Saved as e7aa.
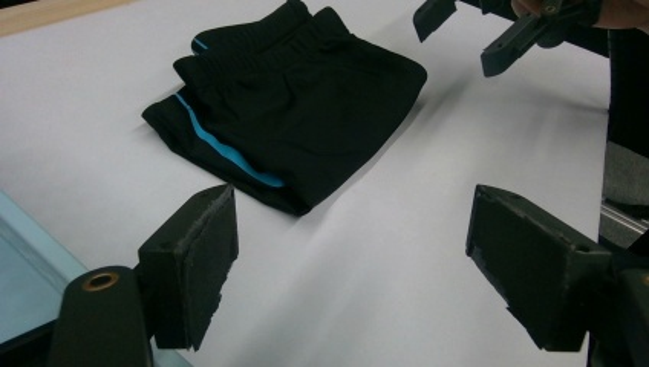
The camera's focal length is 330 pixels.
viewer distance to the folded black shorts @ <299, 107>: 27.9 cm
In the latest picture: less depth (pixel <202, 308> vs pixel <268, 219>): pixel <202, 308>
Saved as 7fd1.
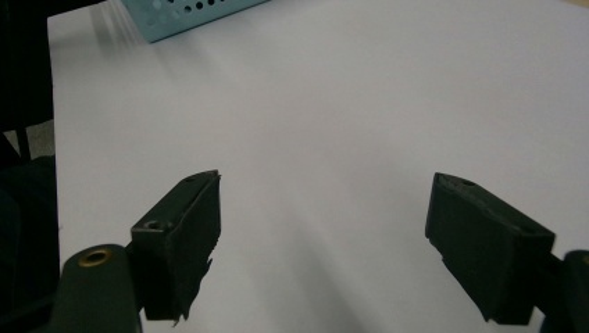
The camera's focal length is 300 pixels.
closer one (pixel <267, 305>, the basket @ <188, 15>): pixel <267, 305>
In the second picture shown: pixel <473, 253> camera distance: 7.7 cm
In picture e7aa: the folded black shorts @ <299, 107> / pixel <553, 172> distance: 23.8 cm
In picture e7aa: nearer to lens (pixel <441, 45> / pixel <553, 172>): pixel <553, 172>
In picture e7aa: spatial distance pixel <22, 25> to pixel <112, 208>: 27.9 cm
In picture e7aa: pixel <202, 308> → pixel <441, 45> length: 43.9 cm
